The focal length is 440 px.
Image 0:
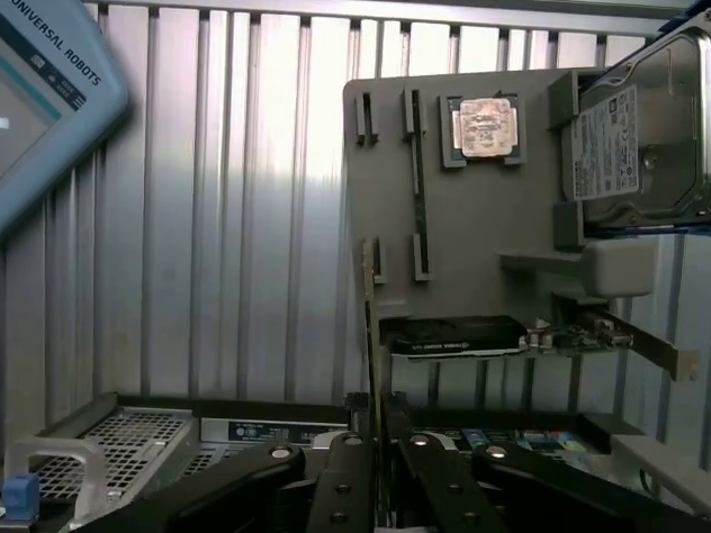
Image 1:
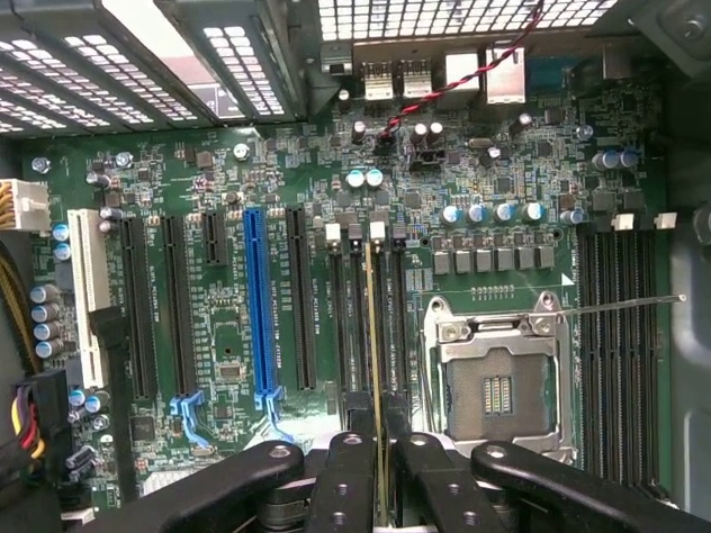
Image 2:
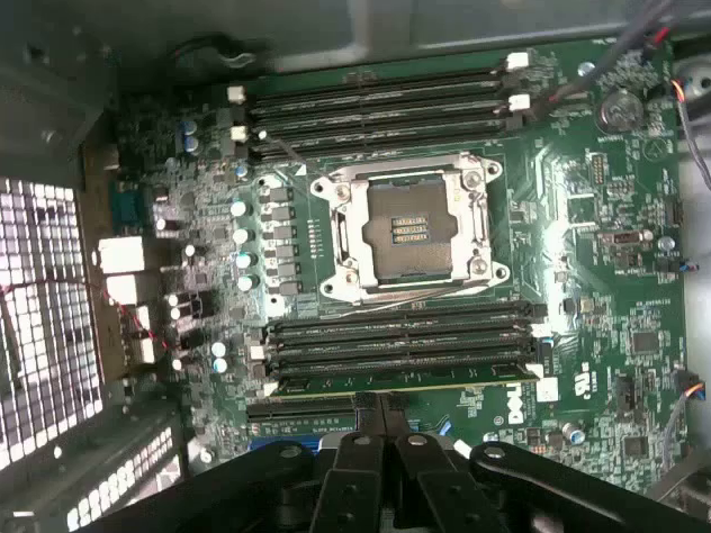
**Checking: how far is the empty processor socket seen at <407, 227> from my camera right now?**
0.241 m

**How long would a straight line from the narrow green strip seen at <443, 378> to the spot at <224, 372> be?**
0.125 m

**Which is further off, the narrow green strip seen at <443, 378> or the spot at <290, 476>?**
the narrow green strip seen at <443, 378>

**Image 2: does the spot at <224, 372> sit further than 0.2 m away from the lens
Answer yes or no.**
yes

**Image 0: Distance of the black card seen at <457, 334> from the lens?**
0.294 m

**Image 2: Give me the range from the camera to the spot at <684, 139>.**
0.227 m

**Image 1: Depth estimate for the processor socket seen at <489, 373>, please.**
0.223 m

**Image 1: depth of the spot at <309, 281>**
0.222 m

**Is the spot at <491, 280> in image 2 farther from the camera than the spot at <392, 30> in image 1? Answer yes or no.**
yes

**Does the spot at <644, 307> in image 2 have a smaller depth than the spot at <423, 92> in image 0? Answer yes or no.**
yes

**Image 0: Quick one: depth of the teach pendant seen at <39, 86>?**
0.317 m

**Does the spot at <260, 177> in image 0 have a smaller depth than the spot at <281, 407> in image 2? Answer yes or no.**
no

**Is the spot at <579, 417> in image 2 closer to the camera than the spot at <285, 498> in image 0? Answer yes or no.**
no

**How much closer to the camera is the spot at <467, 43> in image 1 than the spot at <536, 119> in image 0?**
0.164 m

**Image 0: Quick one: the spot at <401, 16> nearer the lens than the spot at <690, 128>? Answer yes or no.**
no

